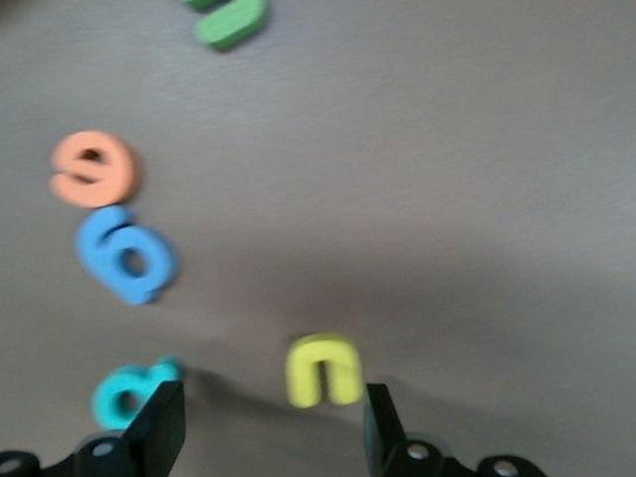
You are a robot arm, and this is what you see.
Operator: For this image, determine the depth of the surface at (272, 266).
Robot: The image puts the surface at (272, 266) at a depth of 16.6 centimeters.
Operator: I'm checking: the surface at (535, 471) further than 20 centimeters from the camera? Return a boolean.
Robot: False
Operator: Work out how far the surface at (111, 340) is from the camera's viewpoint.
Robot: The surface at (111, 340) appears at a camera distance of 17.0 centimeters.
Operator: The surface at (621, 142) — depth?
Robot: As far as I can tell, the surface at (621, 142) is 15.9 centimeters from the camera.
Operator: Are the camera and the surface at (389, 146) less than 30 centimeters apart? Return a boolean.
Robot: True
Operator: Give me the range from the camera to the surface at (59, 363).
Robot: The surface at (59, 363) lies at roughly 17.1 centimeters from the camera.
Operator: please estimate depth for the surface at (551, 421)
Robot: Looking through the camera, the surface at (551, 421) is about 17.3 centimeters away.
